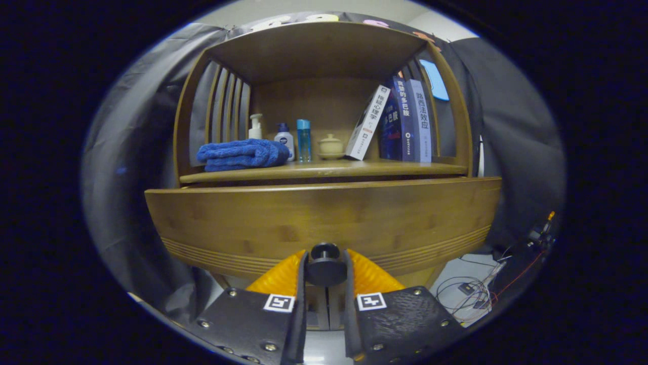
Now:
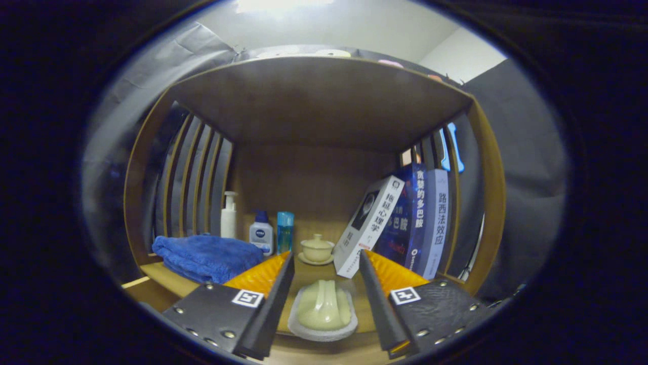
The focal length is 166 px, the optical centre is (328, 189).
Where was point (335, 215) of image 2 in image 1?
[343, 124]
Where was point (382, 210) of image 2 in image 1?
[376, 105]
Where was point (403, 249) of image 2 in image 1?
[399, 134]
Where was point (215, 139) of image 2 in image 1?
[238, 82]
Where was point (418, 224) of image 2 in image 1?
[405, 113]
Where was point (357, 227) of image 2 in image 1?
[361, 123]
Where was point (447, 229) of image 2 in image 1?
[429, 117]
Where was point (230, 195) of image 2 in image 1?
[255, 117]
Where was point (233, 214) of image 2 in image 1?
[259, 131]
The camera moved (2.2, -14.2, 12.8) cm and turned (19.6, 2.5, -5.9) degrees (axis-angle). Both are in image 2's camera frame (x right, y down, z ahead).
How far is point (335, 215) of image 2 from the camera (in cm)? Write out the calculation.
In image 1: (343, 124)
Lens distortion: too large to triangulate
Depth by eye ≈ 46.5 cm
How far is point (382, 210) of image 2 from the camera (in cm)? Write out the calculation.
In image 1: (376, 105)
Lens distortion: too large to triangulate
Depth by eye ≈ 30.1 cm
